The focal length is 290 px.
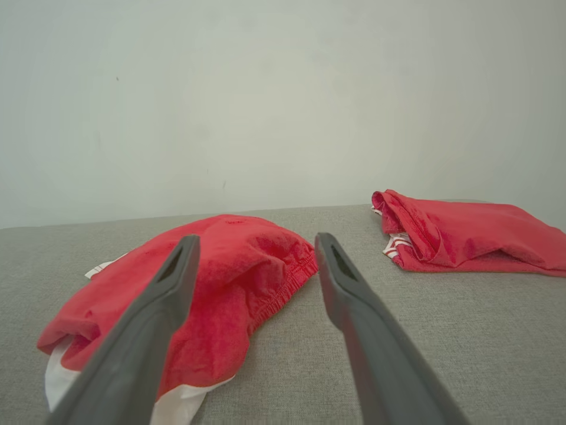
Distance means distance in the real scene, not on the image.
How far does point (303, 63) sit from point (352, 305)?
1.945 ft

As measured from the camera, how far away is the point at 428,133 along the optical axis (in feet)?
2.052

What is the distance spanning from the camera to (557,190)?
0.659m

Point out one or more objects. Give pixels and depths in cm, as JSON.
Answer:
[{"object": "folded red garment", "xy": [479, 236], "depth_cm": 30.2}, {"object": "crumpled red garment", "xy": [267, 262], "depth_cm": 22.3}]

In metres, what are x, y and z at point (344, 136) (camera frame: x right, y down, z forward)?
(0.128, -0.159, 0.630)

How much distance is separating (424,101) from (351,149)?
164 mm

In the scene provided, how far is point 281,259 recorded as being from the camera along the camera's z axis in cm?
25.4

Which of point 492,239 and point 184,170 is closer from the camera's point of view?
point 492,239

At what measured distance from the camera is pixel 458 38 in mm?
565

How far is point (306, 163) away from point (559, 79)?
51.1 centimetres

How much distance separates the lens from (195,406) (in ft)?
0.608

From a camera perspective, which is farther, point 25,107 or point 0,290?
point 25,107

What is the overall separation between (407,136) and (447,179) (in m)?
0.135

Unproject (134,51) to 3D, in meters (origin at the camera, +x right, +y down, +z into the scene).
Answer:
(-0.294, -0.318, 0.575)

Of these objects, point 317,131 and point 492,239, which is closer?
point 492,239

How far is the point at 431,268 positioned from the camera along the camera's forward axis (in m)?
0.302

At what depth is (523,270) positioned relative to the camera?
298mm

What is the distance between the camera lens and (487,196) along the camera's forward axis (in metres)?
0.668
